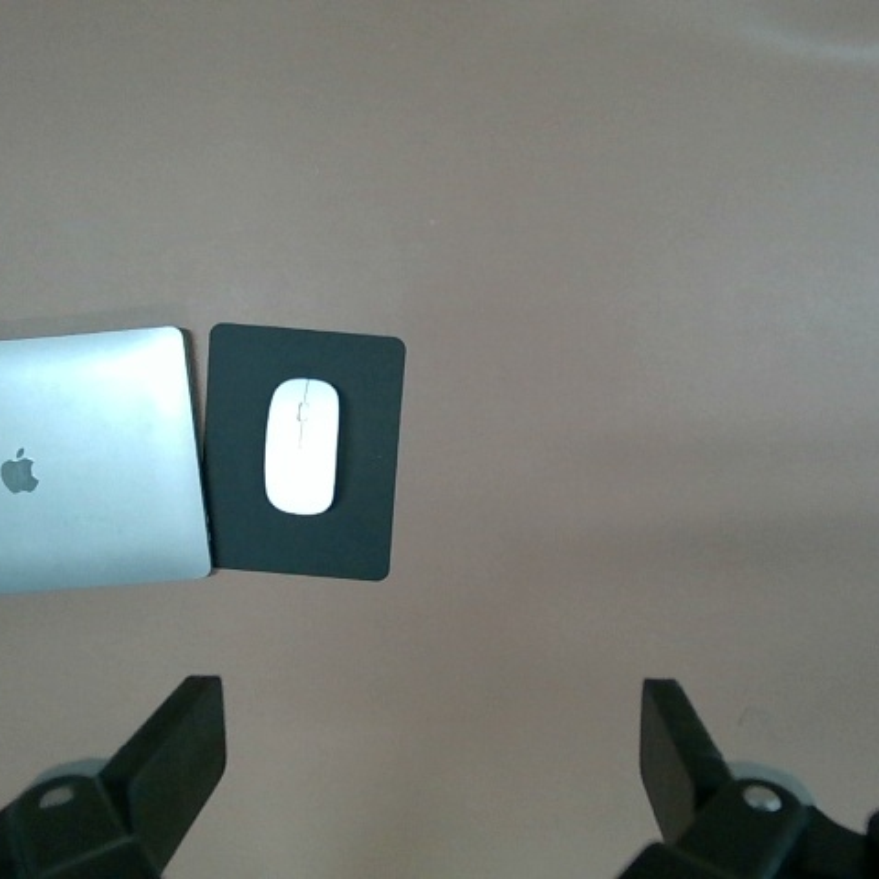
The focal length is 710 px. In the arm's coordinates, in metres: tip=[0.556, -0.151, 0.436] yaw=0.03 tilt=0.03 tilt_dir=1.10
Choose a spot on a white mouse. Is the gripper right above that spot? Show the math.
White mouse: at (306, 403)
Spot straight below the gripper: (457, 490)
Offset right in the picture ~ -0.123 m
Offset up in the picture ~ 0.076 m
Picture right, in the arm's axes = (cos(yaw), sin(yaw)) = (cos(0.03), sin(0.03)) = (1.000, 0.030)
Picture up, in the arm's axes = (-sin(yaw), cos(yaw)) = (-0.030, 1.000)
Move = offset right * picture right + offset up * picture up = -0.123 * (1.000, 0.030) + 0.076 * (-0.030, 1.000) = (-0.125, 0.072) m
New position = tip + move = (0.556, -0.151) + (-0.125, 0.072) = (0.431, -0.079) m
Length of the move = sqrt((-0.125)**2 + 0.072**2) = 0.144 m
Lined up (within 0.02 m)? 0.144 >= 0.02, so no
